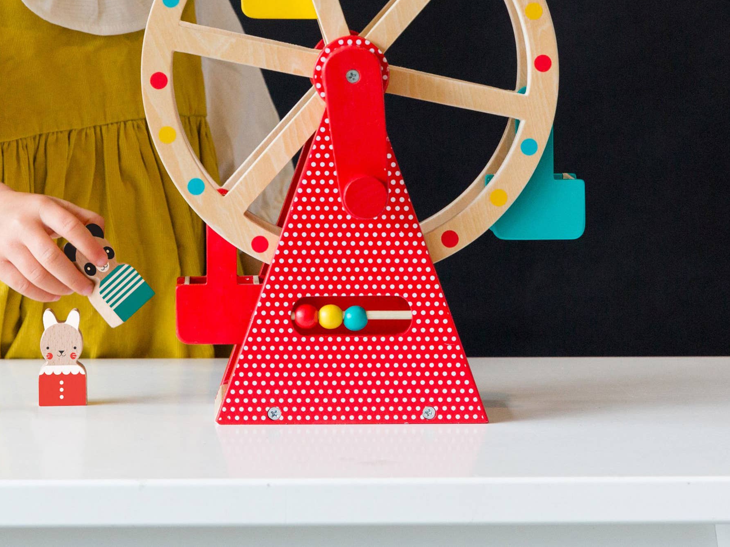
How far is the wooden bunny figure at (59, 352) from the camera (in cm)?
201.5
